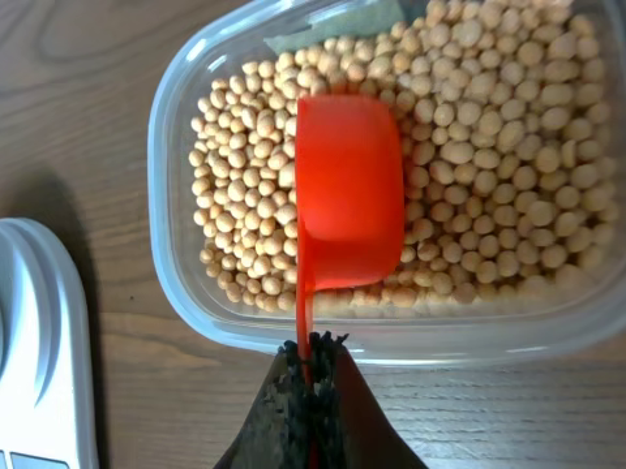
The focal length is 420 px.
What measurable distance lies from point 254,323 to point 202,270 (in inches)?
1.24

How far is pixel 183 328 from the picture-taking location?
0.24m

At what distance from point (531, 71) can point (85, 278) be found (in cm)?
28.5

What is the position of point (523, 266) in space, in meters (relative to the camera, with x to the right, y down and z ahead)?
(0.062, 0.009, 0.126)

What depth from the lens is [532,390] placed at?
0.17 meters

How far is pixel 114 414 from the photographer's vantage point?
0.27 meters

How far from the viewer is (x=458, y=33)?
12.9cm

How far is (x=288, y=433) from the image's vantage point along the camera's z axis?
6.6 cm

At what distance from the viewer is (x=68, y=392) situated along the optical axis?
25.6 centimetres

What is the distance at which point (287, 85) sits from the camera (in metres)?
0.16

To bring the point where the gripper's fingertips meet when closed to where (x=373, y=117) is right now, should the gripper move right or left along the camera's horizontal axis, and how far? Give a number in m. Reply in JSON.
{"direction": "right", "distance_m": 0.020}

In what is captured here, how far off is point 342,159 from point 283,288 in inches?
2.30

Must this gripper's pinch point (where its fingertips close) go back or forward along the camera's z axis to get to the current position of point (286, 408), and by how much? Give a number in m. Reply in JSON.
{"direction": "back", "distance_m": 0.022}

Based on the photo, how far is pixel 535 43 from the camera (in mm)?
120

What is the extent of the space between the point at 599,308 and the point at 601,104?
0.179ft

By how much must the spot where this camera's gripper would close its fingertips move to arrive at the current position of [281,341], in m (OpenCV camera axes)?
(-0.008, 0.001, 0.043)

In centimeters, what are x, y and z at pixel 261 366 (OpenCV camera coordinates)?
(-2.7, 6.9, 22.1)

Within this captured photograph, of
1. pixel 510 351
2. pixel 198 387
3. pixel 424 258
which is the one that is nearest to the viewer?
pixel 510 351

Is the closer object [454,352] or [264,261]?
[454,352]

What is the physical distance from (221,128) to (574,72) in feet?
0.39

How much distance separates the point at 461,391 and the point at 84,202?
263 millimetres

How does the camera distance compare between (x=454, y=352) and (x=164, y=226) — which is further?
(x=164, y=226)

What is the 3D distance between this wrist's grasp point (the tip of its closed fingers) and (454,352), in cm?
4.5

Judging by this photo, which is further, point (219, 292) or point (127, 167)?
point (127, 167)

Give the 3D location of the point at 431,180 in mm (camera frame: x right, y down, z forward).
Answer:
(37, -17, 136)

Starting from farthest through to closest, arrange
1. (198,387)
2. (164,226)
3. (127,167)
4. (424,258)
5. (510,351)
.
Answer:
(127,167) > (198,387) > (164,226) > (424,258) > (510,351)

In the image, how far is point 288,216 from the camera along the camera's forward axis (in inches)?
6.02
